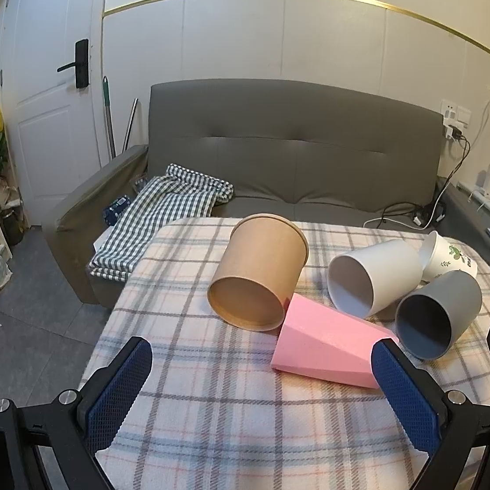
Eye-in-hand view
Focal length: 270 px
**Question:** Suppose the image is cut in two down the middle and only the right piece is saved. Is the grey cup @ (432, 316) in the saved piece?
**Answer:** yes

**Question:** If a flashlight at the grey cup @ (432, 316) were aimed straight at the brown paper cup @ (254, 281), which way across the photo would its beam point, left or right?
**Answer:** left

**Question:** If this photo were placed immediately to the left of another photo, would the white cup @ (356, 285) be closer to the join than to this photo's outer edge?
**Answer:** yes

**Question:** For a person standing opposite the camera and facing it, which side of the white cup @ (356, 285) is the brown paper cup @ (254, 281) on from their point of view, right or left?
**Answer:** right

